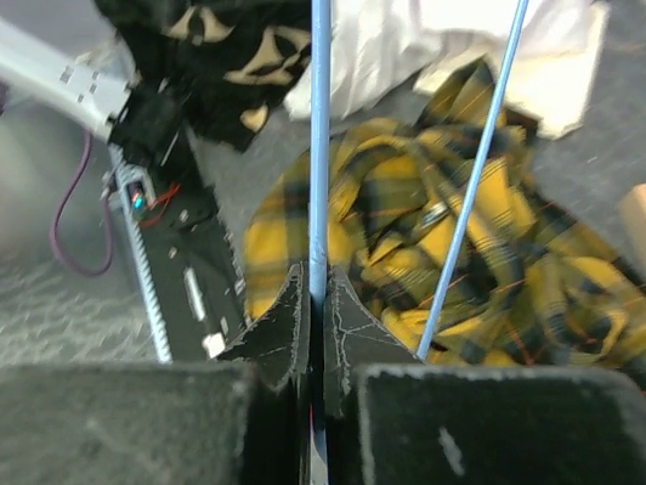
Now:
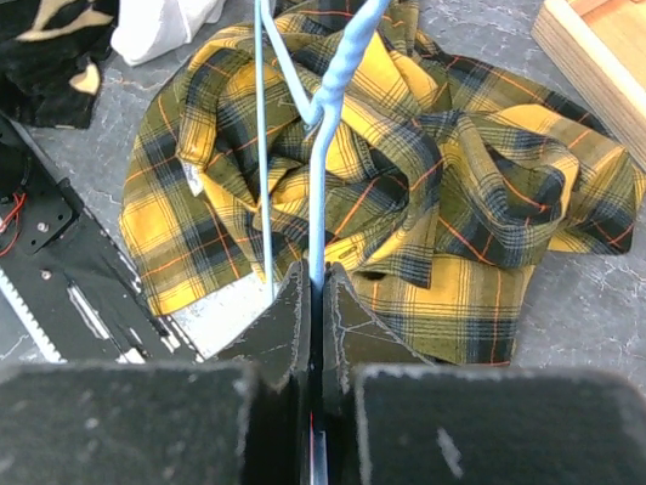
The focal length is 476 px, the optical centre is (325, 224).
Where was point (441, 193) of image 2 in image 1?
[514, 303]
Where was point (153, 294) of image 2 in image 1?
[250, 298]
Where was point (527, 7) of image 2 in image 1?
[620, 184]
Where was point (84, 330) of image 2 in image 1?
[185, 307]
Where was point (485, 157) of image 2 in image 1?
[558, 288]
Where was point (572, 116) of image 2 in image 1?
[633, 280]
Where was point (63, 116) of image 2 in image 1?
[228, 138]
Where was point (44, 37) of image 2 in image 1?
[243, 80]
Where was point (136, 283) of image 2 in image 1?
[239, 286]
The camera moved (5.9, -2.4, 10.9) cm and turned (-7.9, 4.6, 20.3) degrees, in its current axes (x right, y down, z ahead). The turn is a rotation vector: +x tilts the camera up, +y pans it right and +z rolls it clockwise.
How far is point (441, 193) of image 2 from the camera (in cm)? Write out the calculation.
Same point in image 1: (514, 303)
Lens distortion: small
Without the rotation = (514, 303) rotated by (7.9, -4.6, -20.3) degrees = (475, 175)
Parallax in x = 475 - 441 = 34 px
Pixels from centre = 475 - 325 = 150 px
Depth = (focal length · move right - pixels from centre · move ahead) / parallax = (476 · 5.9 - 150 · 10.9) / 34 = (2808.4 - 1635) / 34 = 1173.4 / 34 = 34.5 cm
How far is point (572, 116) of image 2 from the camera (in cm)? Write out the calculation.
Same point in image 1: (633, 280)
Lens distortion: small
Without the rotation = (633, 280) rotated by (7.9, -4.6, -20.3) degrees = (573, 115)
Parallax in x = 573 - 572 = 1 px, too small to triangulate
Depth by eye ≈ 44.5 cm
